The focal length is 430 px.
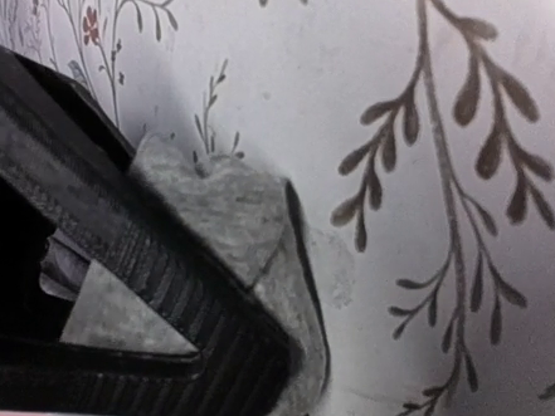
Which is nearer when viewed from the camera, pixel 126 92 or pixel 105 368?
pixel 105 368

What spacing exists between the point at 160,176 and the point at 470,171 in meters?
0.051

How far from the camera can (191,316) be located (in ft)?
0.205

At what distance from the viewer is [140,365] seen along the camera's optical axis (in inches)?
2.51

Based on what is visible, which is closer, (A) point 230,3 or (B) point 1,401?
(B) point 1,401

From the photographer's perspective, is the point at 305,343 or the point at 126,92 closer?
the point at 305,343

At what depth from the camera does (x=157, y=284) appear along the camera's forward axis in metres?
0.060

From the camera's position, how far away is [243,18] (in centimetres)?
8.0

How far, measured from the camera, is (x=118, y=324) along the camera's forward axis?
0.067 meters

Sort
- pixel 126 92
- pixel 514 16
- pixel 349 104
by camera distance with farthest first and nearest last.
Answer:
pixel 126 92
pixel 349 104
pixel 514 16

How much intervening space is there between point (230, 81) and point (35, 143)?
4.6 cm

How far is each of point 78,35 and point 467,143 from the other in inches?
5.70

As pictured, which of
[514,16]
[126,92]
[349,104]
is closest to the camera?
[514,16]

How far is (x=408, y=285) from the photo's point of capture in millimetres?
65

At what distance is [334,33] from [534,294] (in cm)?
5.0

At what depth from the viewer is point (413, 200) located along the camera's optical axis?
6.2 centimetres

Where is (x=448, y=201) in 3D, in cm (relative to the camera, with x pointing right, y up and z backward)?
(2.4, 0.1, -5.8)

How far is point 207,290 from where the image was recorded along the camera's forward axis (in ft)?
0.203

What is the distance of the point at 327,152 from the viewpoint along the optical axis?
7.2 cm

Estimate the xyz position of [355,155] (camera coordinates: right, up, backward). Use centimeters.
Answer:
(1.3, 0.8, -6.8)

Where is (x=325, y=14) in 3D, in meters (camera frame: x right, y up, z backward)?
(0.008, 0.032, -0.066)

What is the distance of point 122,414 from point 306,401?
0.114ft

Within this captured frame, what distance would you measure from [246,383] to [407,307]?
29mm
